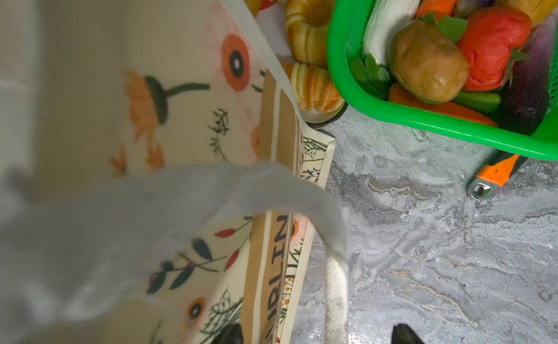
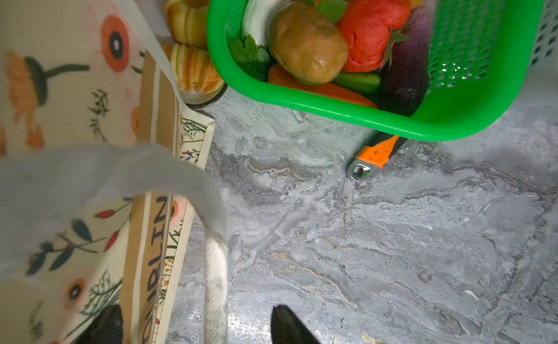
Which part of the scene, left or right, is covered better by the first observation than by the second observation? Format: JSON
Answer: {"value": "left"}
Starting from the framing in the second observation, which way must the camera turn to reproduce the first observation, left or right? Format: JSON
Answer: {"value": "left"}
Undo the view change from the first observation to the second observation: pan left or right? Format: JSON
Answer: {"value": "left"}
